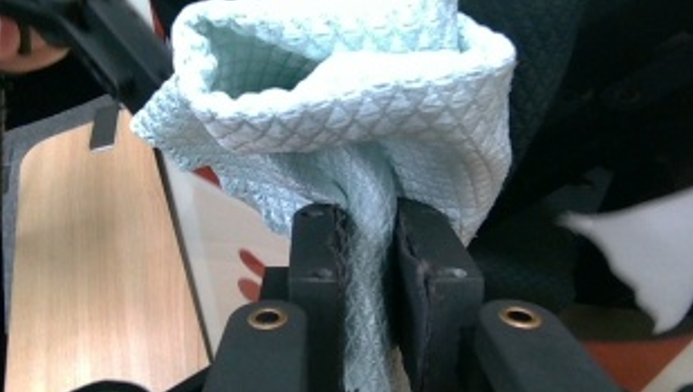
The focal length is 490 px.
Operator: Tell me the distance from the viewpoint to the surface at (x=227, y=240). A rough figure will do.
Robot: 17 centimetres
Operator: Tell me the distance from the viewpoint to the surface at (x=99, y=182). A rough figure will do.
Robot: 36 centimetres
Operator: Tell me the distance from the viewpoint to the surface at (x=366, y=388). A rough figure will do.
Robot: 8 centimetres
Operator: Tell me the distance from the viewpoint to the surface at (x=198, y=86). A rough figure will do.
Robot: 8 centimetres
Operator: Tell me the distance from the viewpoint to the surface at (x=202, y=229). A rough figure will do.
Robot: 17 centimetres
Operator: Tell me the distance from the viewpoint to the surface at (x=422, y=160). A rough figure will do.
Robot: 9 centimetres
